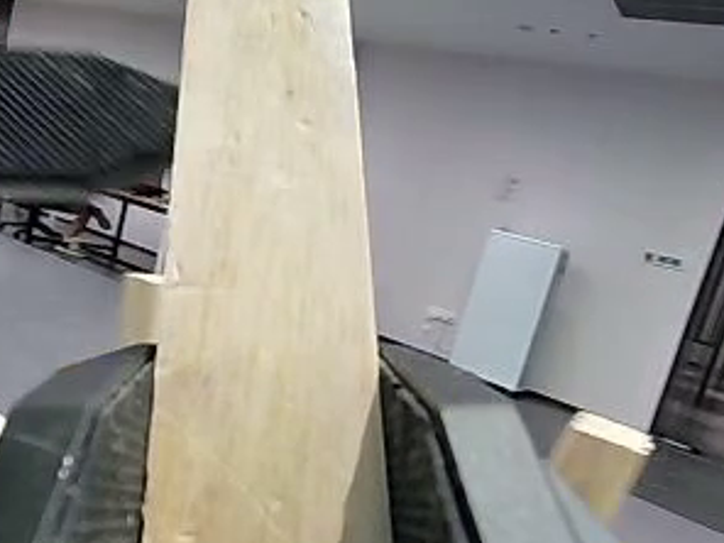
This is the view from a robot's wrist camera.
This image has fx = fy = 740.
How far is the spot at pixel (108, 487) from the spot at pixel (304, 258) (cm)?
4.2 cm
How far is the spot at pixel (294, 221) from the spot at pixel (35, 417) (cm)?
4.5 cm
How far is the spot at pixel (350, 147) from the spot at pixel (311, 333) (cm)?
3.2 cm
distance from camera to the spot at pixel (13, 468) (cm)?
6.5 cm
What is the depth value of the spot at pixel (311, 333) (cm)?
9.5 cm
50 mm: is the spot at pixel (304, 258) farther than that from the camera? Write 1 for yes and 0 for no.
1
